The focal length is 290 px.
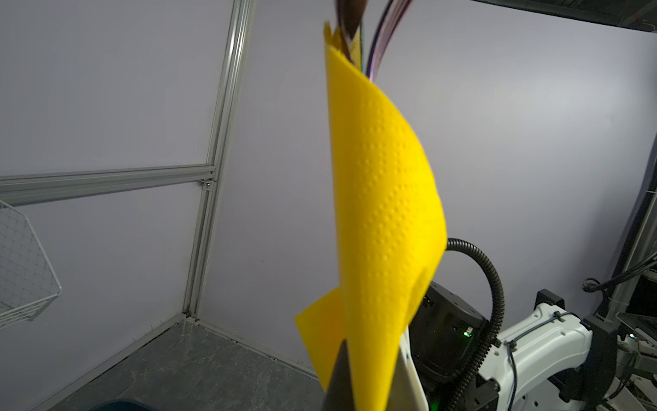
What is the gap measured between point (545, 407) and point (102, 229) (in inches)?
31.66

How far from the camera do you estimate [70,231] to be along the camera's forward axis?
0.573 metres

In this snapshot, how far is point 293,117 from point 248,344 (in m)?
0.597

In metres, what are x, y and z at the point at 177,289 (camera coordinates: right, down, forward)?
(-0.415, 0.217, 0.882)

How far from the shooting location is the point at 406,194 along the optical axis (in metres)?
0.063

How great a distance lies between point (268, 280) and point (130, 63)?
56.1 cm

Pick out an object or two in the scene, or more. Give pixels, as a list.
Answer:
- roll (382, 227)

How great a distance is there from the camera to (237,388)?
2.305 feet

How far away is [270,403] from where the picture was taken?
2.231 ft

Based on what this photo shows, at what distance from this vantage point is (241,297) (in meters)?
0.885

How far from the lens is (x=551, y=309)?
35.3 cm

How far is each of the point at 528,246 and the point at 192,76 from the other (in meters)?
0.871

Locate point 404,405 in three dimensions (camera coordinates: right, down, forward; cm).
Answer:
(1.8, 4.3, 6.7)

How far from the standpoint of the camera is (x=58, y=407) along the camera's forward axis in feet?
1.985

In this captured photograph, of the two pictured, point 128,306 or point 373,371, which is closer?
point 373,371

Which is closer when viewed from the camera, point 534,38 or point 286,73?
point 534,38

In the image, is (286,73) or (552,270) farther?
(286,73)

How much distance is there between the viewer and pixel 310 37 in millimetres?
726
